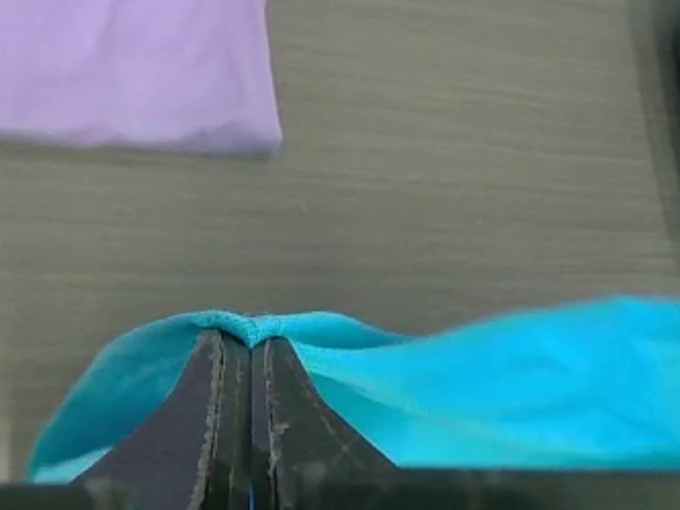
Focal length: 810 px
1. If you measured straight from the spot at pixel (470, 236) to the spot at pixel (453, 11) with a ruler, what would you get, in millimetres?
205mm
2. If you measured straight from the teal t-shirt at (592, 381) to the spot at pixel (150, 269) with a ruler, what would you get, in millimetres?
348mm
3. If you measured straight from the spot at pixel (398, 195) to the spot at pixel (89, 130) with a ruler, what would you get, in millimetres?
244mm
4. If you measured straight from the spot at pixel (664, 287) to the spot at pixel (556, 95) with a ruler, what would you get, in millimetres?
195mm
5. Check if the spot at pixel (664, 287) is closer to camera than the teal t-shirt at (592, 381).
no
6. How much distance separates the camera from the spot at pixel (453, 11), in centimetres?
71cm
